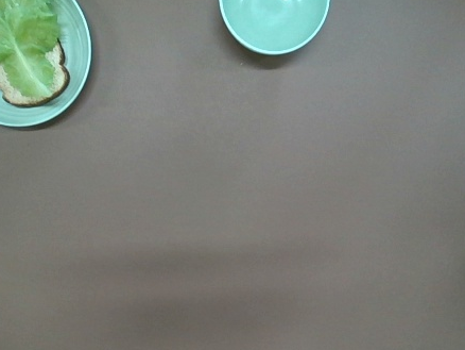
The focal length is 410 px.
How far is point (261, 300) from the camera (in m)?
0.61
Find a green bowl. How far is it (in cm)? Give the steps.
Pixel: (273, 2)
Edge pixels: (220, 9), (328, 9)
Apparent size = 328 - 220 = 108 px
True size ≈ 13.2 cm
Distance = focal length · true size / apparent size = 410 · 13.2 / 108 = 50.1 cm
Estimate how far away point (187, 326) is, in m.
0.61
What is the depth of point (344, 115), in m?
0.57
